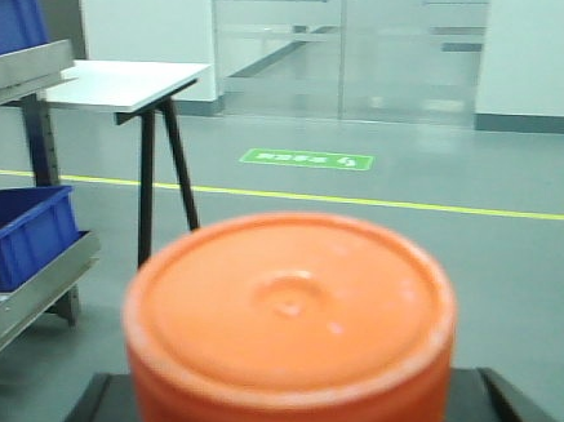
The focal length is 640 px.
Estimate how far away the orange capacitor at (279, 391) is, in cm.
8.2
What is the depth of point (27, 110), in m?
1.76
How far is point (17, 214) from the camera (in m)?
1.80
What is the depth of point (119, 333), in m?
2.04
